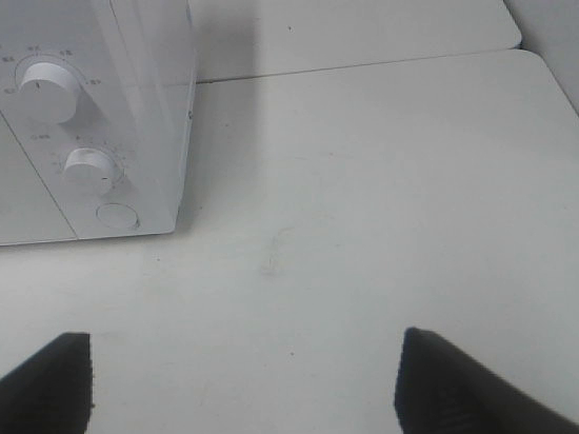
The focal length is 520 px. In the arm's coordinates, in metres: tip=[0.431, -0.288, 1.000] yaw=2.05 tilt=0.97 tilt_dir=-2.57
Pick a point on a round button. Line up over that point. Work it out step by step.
Round button: pixel (51, 90)
Going straight down, the gripper lands: below the picture
Gap right in the picture: about -0.136 m
Gap up in the picture: about 0.227 m
Picture right, in the arm's axes = (cos(yaw), sin(yaw)) = (cos(2.05), sin(2.05)) = (-0.461, 0.887)
Picture up, in the arm's axes = (-sin(yaw), cos(yaw)) = (-0.887, -0.461)
Move = gap right * picture right + gap up * picture up = -0.136 * (-0.461, 0.887) + 0.227 * (-0.887, -0.461) = (-0.139, -0.225) m
Target = tip + move = (0.431, -0.288) + (-0.139, -0.225) = (0.292, -0.513) m
Length of the move = sqrt((-0.139)^2 + (-0.225)^2) = 0.264 m
Already lined up (within 0.02 m)? 0.264 >= 0.02, so no
